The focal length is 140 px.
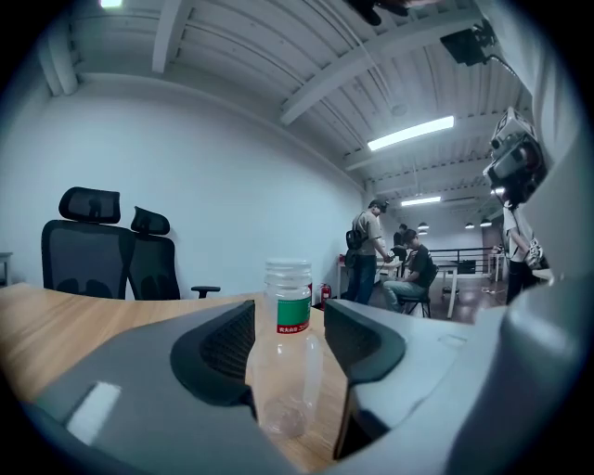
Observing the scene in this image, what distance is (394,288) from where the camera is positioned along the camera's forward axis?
1.181 meters

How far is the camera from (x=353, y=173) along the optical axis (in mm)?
2575

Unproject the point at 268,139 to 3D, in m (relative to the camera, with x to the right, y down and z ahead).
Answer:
(-0.291, -1.067, 1.350)

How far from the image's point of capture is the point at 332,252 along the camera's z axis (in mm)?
2054

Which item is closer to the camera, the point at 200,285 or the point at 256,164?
the point at 200,285

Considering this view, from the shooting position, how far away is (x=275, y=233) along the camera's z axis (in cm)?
139.5

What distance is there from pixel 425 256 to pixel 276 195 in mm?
1626

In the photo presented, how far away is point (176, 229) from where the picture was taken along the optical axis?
2.604 feet

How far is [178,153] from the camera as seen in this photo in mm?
771

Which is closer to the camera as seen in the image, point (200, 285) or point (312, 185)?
point (200, 285)

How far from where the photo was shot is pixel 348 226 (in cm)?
241.4

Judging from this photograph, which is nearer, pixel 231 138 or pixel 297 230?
pixel 231 138

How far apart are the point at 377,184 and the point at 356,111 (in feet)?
6.304

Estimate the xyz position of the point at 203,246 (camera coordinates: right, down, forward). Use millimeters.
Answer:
(-679, 73, 935)

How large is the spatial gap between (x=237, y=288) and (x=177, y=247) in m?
0.566

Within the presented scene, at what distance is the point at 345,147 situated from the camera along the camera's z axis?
2.091 m

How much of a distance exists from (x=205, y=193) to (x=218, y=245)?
417 mm

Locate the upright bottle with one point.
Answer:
[289,311]
